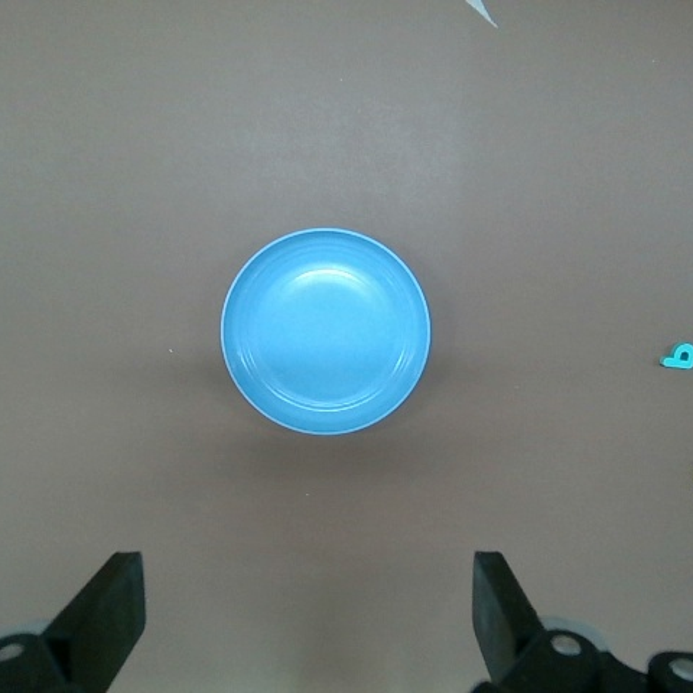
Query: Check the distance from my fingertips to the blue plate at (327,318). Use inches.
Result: Close to 15.5 in.
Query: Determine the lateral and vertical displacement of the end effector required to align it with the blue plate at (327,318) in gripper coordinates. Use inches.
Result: It's 0.3 in to the left and 2.4 in up in the gripper's frame.
